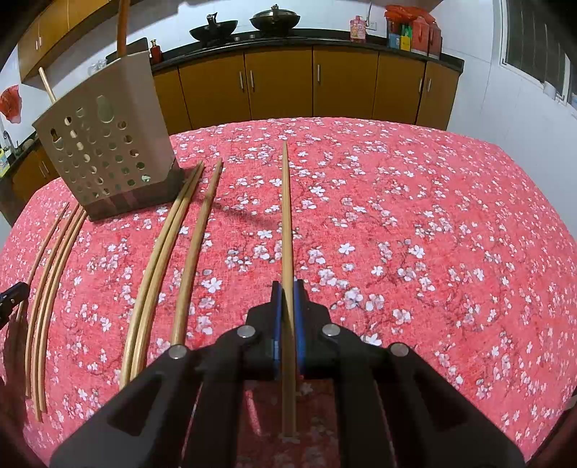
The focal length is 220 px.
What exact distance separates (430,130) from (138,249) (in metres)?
0.467

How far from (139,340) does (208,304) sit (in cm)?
5.5

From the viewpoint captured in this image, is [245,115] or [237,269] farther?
[245,115]

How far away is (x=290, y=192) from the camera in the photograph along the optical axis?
0.194 meters

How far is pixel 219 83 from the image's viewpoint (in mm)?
1000

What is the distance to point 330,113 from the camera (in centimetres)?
125.3

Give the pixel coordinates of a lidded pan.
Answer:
(275,18)

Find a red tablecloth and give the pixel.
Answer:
(414, 230)

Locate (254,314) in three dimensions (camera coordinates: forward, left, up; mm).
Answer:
(91, 15, -35)

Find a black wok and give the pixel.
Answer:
[212, 29]

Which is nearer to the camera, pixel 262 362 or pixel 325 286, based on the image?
pixel 262 362

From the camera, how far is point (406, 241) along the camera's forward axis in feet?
0.503

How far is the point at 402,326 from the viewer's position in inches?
4.43

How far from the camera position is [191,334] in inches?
4.51

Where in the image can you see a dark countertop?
[324,37]

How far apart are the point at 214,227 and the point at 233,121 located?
1.278m

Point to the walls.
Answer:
[504,104]

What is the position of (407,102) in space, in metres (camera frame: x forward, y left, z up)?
(1.186, -0.841, 0.936)

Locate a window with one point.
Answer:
(538, 43)

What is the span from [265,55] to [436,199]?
1228mm

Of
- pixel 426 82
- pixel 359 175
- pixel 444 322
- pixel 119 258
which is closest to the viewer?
pixel 444 322

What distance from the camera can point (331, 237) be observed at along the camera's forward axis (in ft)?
0.520

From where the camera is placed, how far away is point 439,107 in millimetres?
1198
